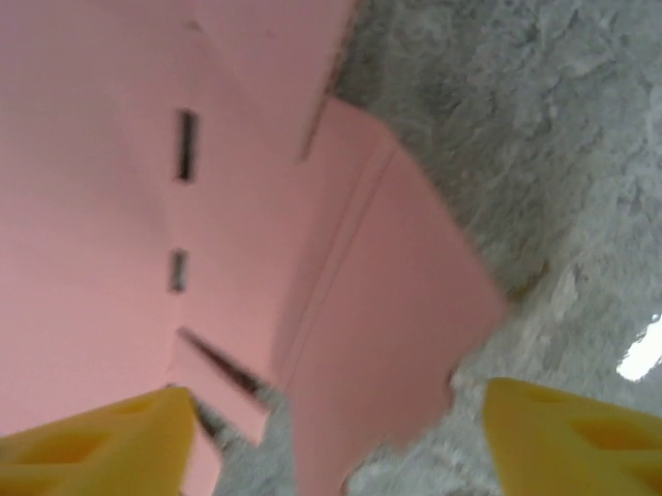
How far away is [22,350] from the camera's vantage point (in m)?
0.20

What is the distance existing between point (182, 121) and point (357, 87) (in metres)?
0.05

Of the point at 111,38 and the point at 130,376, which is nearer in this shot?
the point at 111,38

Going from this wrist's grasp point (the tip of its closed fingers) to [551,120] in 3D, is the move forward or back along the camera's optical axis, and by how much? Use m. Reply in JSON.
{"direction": "back", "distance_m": 0.017}

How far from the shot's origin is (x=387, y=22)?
0.08 meters

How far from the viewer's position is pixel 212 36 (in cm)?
8.7

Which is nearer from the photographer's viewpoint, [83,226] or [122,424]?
[122,424]

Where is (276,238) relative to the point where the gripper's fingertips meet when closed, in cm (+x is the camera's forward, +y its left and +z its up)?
(1.9, 1.6, 3.8)

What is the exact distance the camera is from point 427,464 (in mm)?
144

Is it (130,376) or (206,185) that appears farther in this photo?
(130,376)

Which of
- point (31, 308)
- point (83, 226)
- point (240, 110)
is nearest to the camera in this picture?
point (240, 110)

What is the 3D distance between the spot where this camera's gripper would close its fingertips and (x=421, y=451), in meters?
0.07

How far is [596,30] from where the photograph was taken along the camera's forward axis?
68 millimetres

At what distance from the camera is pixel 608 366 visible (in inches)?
3.95

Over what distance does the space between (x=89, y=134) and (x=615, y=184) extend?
0.430 feet

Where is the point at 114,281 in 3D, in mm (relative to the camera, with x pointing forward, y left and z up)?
(146, 79, -12)

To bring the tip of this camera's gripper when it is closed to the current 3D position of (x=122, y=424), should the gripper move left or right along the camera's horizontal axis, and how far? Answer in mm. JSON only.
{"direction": "left", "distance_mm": 39}

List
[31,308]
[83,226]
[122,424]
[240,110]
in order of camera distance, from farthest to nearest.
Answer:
[31,308], [83,226], [240,110], [122,424]

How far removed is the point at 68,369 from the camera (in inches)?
7.63

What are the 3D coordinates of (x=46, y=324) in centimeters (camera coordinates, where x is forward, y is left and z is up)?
(17.8, 12.7, -3.4)

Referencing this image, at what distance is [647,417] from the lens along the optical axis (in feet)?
0.23

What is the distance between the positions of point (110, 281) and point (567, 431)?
14.5 centimetres

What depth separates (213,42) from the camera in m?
0.09

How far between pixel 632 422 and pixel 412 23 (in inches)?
3.20

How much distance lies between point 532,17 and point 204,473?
0.23 m

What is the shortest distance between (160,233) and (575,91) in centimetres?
11.3

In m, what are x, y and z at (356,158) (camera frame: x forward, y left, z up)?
(0.093, -0.005, 0.021)
